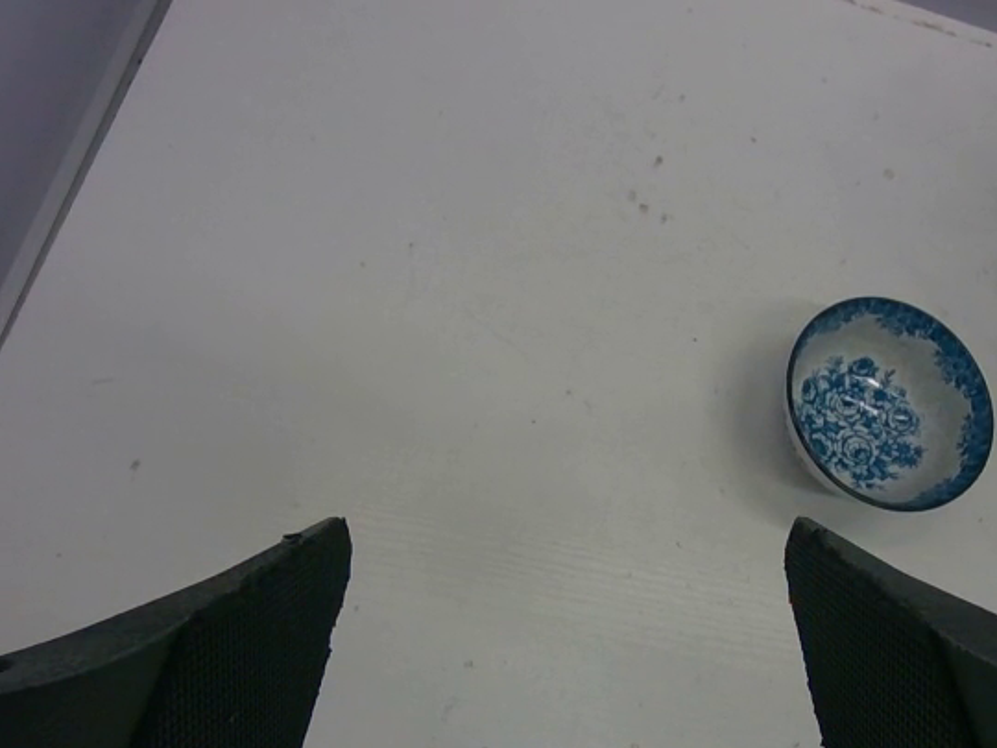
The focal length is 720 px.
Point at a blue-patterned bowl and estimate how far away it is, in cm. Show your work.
Position in the image: (888, 407)
Edge pixels: (788, 370), (991, 438)
Apparent size = sqrt((991 - 788)^2 + (438 - 370)^2) = 214 px
Physical size: about 11.2 cm
Distance = focal length * physical size / apparent size = 720 * 11.2 / 214 = 37.7 cm
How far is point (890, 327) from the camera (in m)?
0.403
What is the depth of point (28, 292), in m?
0.364
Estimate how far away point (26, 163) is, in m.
0.389
